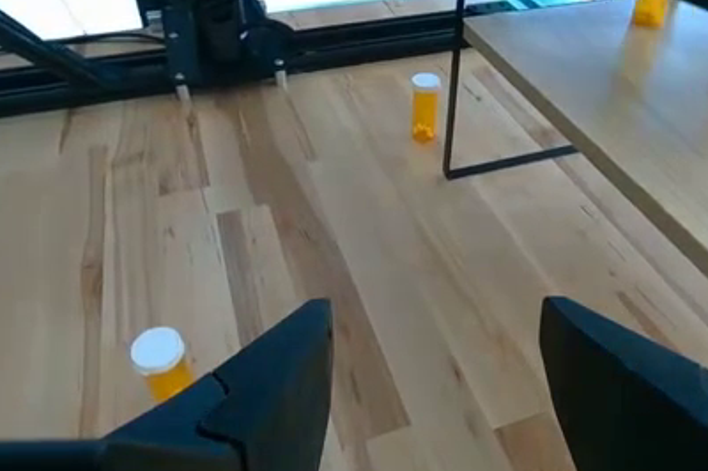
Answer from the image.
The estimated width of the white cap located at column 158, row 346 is 2.7cm.
